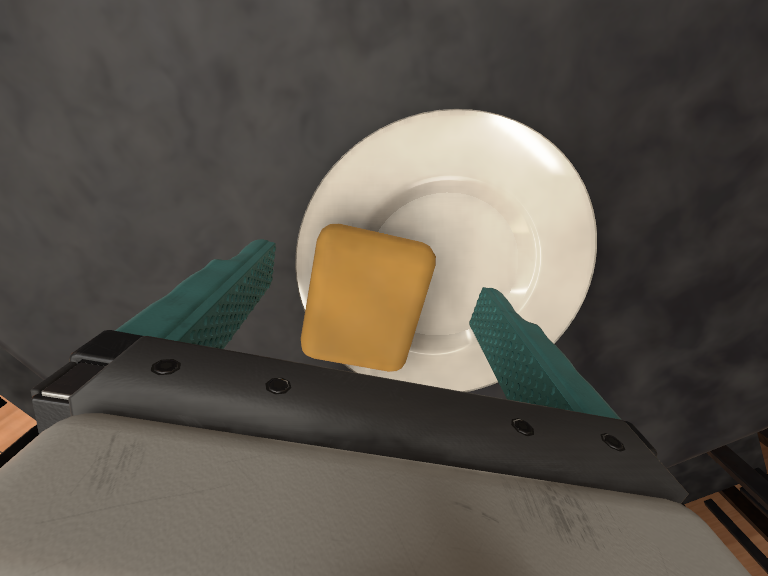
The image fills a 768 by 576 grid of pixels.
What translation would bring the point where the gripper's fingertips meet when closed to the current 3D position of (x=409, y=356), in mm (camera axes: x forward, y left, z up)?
(99, -24, -58)

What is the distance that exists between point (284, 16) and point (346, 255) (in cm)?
14.7

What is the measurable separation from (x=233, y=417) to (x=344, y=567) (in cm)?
2.9

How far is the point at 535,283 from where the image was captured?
0.263m

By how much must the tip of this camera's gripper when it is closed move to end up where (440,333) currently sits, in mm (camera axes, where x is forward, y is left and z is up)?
(103, -51, -40)

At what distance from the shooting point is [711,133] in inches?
9.35

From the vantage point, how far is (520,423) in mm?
72

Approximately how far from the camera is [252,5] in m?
0.203

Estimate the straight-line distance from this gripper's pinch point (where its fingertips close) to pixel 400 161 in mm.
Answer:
91

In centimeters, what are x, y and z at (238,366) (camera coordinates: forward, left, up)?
(6.9, 2.9, -1.6)

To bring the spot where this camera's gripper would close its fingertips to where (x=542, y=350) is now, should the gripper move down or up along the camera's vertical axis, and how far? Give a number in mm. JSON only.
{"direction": "down", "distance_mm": 25}

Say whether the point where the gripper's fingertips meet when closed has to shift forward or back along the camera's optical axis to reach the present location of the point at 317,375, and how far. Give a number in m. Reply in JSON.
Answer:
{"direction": "back", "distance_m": 0.114}

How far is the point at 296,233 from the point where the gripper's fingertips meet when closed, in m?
0.103

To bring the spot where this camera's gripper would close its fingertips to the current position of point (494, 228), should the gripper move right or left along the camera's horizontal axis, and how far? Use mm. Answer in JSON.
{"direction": "right", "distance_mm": 85}

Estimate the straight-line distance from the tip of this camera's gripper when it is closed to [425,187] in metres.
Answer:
0.091

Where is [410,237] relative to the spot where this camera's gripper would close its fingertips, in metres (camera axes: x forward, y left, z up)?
(0.070, -0.023, 0.036)

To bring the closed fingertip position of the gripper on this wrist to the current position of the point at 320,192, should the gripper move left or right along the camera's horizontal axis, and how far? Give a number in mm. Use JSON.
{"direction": "left", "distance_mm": 39}

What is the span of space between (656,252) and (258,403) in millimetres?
320

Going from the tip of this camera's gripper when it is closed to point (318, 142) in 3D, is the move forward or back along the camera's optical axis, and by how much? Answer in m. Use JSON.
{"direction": "forward", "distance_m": 0.048}

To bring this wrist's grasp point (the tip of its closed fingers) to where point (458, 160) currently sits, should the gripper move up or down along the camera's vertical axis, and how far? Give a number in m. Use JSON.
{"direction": "up", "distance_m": 0.082}
